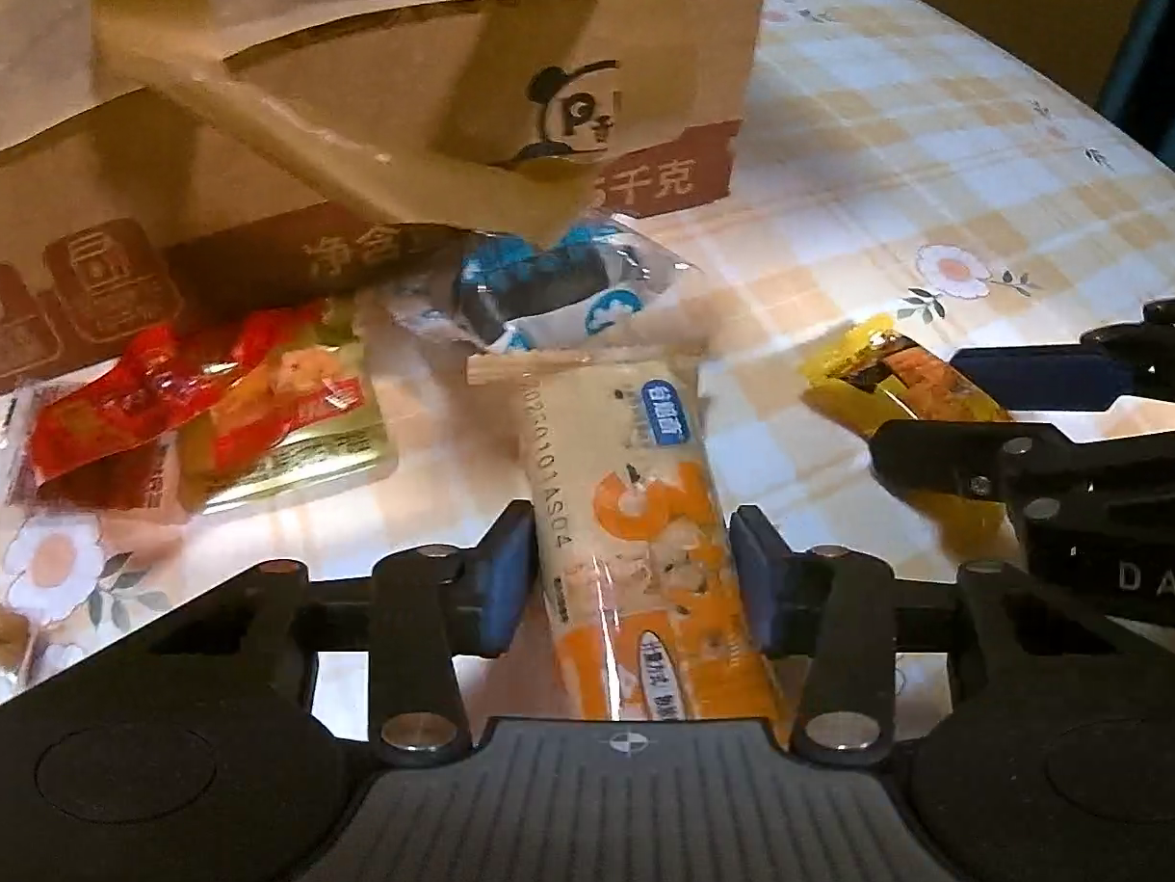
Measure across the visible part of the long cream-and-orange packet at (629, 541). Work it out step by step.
Physical size ≈ 3.5 cm
Edge pixels: (542, 563), (723, 519)
Apparent size = √((723 − 542)² + (563 − 519)²) = 186 px
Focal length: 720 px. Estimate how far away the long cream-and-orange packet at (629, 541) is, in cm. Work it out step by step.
Distance from the camera = focal length × physical size / apparent size = 720 × 3.5 / 186 = 13.5 cm
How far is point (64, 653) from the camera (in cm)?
12.1
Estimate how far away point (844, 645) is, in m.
0.07
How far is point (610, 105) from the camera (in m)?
0.21
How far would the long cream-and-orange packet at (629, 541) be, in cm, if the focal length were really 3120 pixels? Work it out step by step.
Distance from the camera = focal length × physical size / apparent size = 3120 × 3.5 / 186 = 58.7 cm
